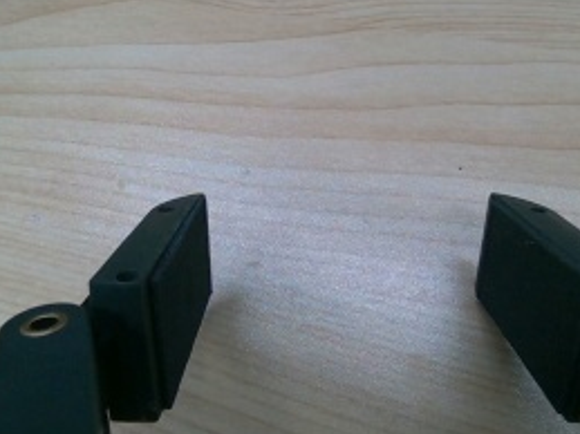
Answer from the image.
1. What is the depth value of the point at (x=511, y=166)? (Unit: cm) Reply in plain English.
The distance between the lens and the point at (x=511, y=166) is 12.0 centimeters.
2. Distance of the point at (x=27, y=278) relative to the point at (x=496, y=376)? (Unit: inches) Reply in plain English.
As the crow flies, the point at (x=496, y=376) to the point at (x=27, y=278) is 4.2 inches.
